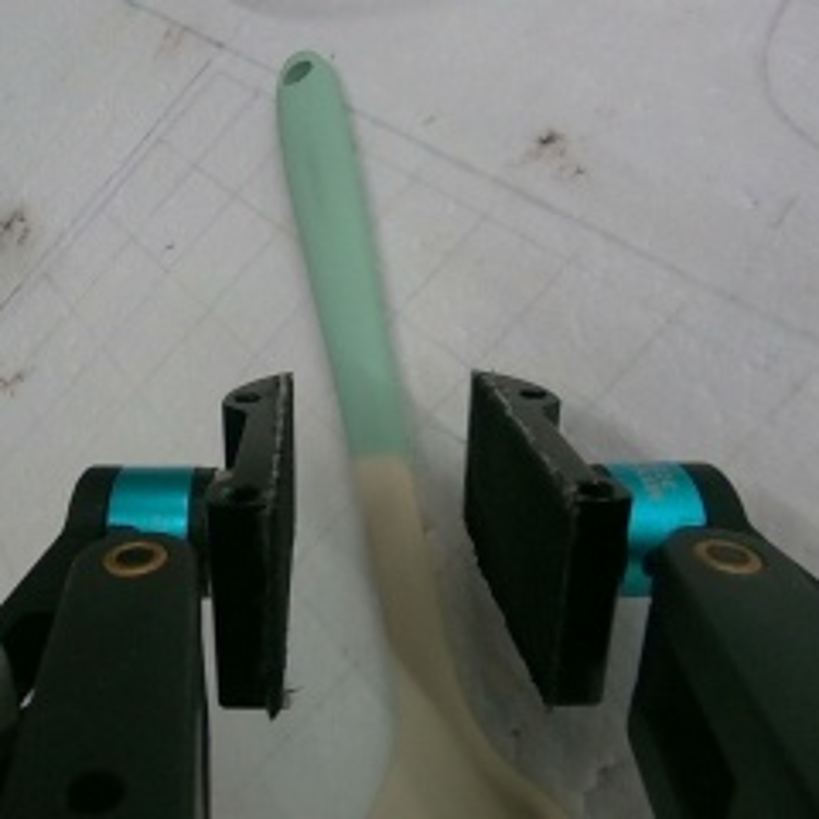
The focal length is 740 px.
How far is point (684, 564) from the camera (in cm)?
6.5
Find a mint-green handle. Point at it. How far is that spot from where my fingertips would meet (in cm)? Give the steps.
Where the fingertips would meet: at (366, 450), depth: about 11.2 cm
Mint-green handle: at (319, 155), depth: about 16.2 cm
Forward = object depth - fingertip depth = 16.2 - 11.2 = 5.0 cm
Right of the fingertips: about -0.6 cm
Down from the fingertips: about -6.2 cm
Total distance = sqrt(forward^2 + right^2 + down^2) = sqrt(5.0^2 + (-0.6)^2 + (-6.2)^2) = 8.0 cm
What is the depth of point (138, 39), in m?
0.223
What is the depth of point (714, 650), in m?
0.057
